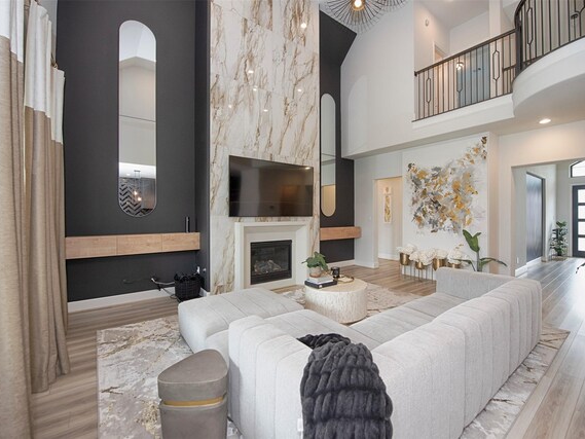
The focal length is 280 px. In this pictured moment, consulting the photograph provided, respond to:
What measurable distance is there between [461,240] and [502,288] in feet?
10.8

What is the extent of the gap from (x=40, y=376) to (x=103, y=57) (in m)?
3.88

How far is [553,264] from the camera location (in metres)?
6.48

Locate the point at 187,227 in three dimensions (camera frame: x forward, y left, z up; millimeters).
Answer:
(4583, 1672, -132)

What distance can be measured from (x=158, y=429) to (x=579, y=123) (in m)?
6.13

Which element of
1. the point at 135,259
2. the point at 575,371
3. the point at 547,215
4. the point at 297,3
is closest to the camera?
the point at 575,371

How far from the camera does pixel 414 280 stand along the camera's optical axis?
17.4 feet

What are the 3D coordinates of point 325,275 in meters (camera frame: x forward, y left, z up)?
(3.40, -0.41, -0.68)

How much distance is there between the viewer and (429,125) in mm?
4947

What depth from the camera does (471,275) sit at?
266cm

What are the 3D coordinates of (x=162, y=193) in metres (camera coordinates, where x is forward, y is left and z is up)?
(4.42, 1.99, 0.40)

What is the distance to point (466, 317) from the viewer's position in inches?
59.5

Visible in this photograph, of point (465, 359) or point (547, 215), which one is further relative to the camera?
point (547, 215)

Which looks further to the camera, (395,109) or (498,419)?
(395,109)

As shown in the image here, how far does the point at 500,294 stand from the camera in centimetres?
190

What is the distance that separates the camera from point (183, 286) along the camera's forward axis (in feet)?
13.6

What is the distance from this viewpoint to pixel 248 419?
1426 mm

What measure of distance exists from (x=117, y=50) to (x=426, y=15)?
18.8 ft

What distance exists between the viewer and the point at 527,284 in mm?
2195

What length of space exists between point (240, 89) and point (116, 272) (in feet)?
10.8

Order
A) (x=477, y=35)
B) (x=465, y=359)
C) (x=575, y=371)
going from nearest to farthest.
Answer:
(x=465, y=359), (x=575, y=371), (x=477, y=35)

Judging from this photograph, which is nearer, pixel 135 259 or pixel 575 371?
pixel 575 371

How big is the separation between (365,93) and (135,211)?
17.0ft
